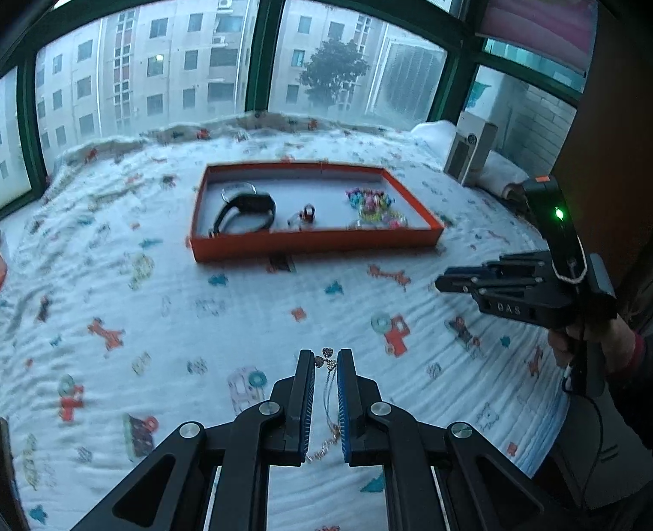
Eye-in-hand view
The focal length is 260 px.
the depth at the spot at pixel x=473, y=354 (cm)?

21.4 cm

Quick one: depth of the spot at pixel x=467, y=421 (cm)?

16.1 cm

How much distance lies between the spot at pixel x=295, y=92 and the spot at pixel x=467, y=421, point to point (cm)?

73.3 cm

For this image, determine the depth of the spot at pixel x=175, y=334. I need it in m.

0.184 m

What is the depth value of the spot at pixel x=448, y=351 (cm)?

21.3 cm

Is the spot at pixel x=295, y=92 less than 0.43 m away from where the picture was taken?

No

